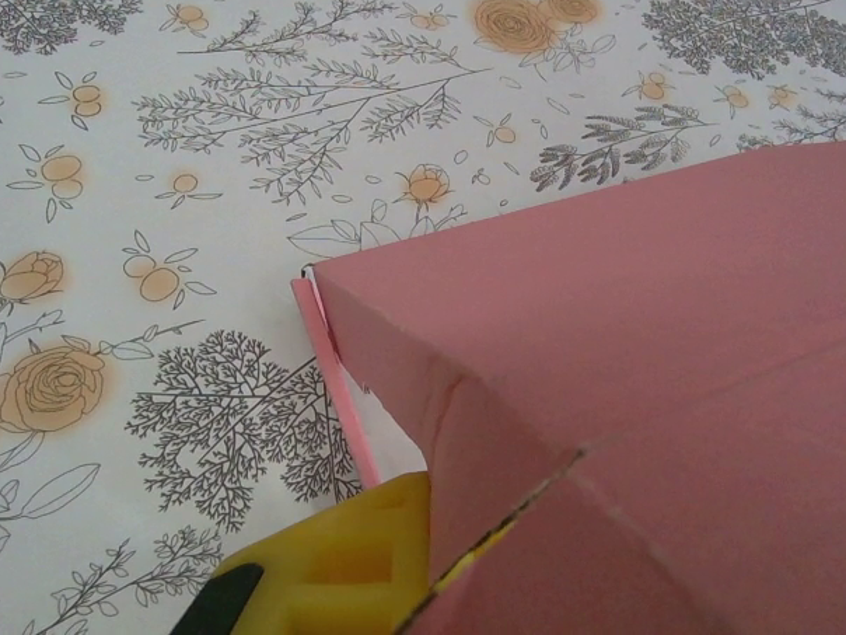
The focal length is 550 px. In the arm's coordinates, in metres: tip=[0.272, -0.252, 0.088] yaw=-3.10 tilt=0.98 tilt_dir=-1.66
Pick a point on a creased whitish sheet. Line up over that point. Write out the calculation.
Creased whitish sheet: at (191, 131)
Going straight down, the gripper lands at: (385, 543)
Offset right in the picture ≈ -0.080 m
Offset up in the picture ≈ 0.145 m
Picture right, in the arm's axes = (cos(yaw), sin(yaw)) = (cos(-3.10), sin(-3.10)) = (-0.999, -0.042)
Picture up, in the arm's axes = (-sin(yaw), cos(yaw)) = (0.042, -0.999)
Move = offset right · picture right + offset up · picture up = -0.080 · (-0.999, -0.042) + 0.145 · (0.042, -0.999) = (0.086, -0.141) m
New position = tip + move = (0.272, -0.252) + (0.086, -0.141) = (0.358, -0.393) m
Length of the move = √(0.086² + (-0.141)²) = 0.165 m
Lined up to begin with (within 0.02 m)? 0.165 ≥ 0.02, so no
